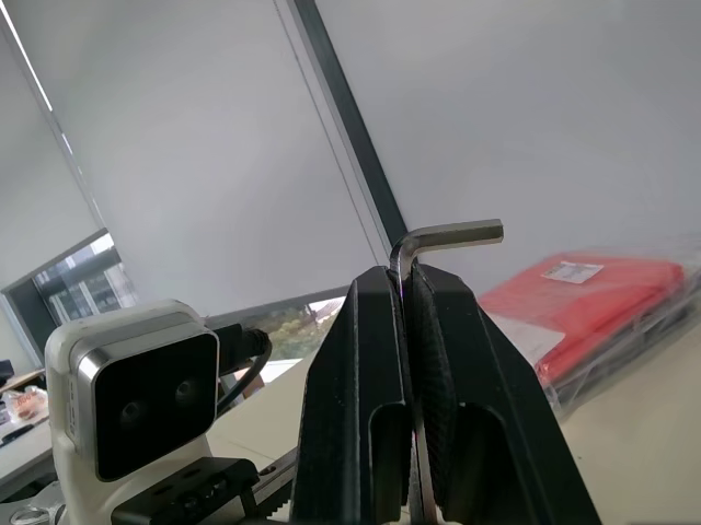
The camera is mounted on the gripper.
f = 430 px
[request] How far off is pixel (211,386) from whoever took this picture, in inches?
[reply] About 6 inches
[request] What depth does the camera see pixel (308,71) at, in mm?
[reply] About 1063 millimeters
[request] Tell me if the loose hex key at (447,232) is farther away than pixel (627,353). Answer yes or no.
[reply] No
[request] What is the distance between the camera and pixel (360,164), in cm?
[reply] About 107 centimeters
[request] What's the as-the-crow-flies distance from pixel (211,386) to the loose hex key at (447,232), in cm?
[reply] About 10 centimeters
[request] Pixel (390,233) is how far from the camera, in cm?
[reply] About 109 centimeters
